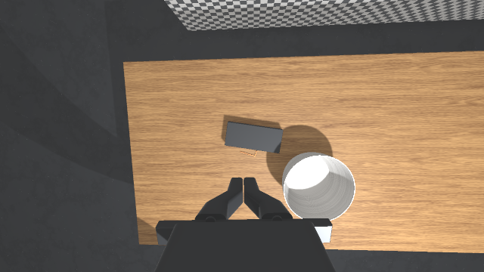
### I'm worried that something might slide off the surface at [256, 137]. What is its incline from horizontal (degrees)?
0

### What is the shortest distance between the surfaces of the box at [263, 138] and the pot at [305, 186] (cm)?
3.2

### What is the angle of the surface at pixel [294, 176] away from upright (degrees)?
90

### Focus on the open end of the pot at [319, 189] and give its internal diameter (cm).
14.9

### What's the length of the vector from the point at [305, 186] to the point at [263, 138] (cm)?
17.7

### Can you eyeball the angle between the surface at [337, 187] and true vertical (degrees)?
12

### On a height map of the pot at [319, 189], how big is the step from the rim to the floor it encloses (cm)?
9.8

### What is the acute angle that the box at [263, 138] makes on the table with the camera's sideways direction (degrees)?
8

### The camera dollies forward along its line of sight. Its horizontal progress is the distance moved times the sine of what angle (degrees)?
8

